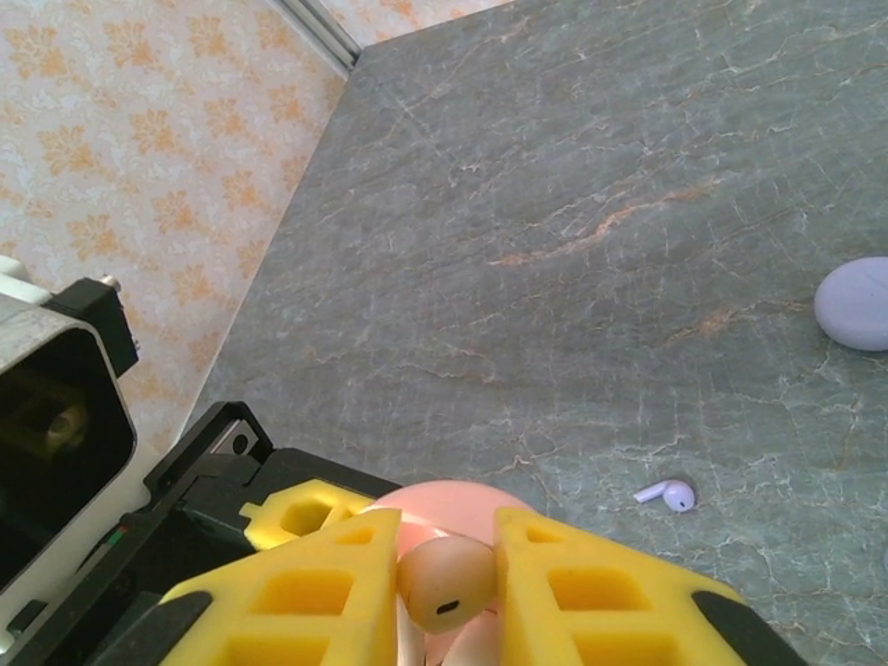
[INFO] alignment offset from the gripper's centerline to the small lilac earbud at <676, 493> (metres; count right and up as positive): +0.124, -0.138
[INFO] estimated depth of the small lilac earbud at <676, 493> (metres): 0.295
